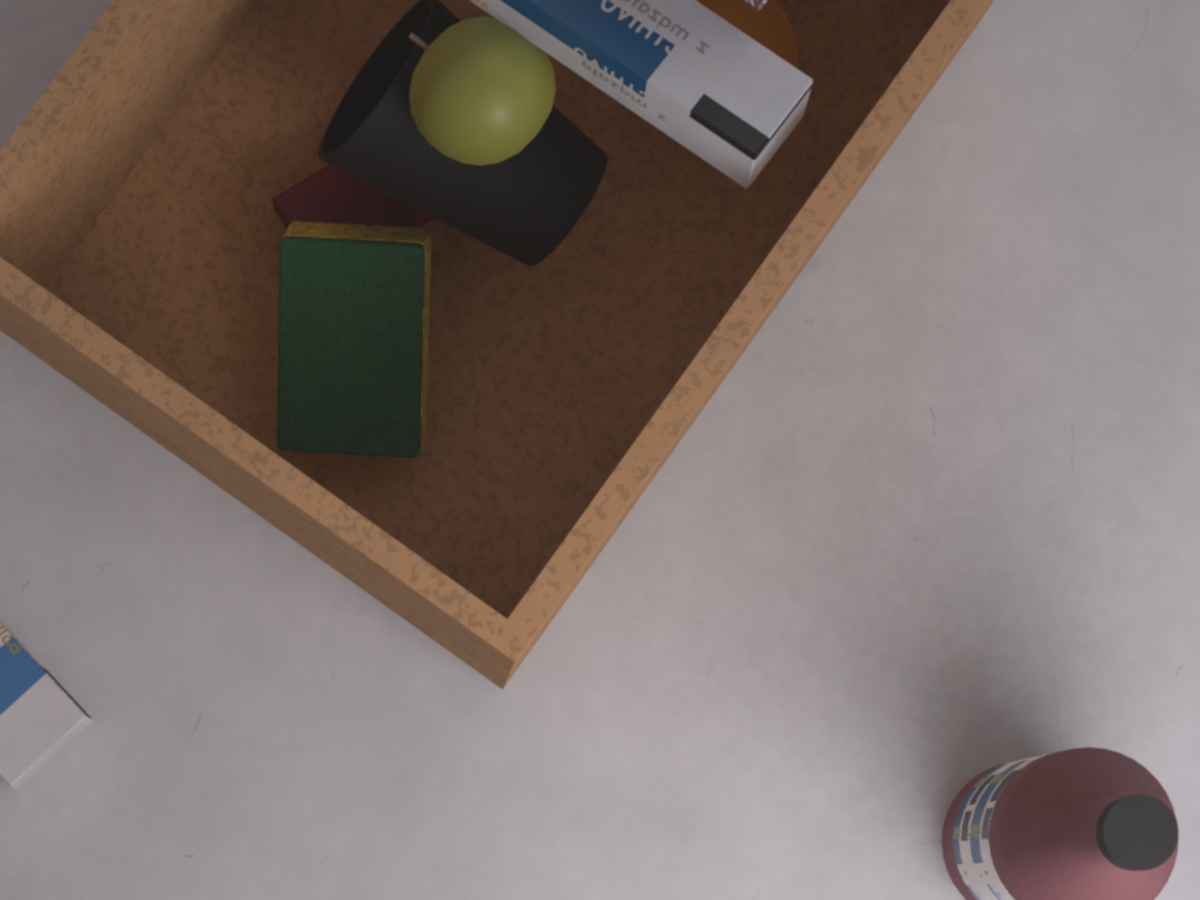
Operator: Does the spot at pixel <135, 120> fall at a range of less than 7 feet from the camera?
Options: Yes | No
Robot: Yes
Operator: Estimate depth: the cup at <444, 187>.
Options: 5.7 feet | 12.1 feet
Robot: 5.7 feet
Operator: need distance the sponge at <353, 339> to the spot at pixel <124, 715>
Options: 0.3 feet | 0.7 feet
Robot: 0.7 feet
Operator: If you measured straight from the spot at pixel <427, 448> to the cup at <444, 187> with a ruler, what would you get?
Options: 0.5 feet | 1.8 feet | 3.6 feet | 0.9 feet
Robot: 0.5 feet
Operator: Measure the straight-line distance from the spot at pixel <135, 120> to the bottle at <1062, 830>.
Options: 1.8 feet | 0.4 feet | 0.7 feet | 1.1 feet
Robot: 1.8 feet
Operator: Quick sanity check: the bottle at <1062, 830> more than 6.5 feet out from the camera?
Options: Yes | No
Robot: No
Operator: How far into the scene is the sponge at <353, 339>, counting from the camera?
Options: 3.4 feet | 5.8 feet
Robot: 5.8 feet
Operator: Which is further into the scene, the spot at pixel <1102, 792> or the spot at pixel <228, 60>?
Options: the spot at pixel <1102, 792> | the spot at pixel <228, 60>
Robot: the spot at pixel <228, 60>
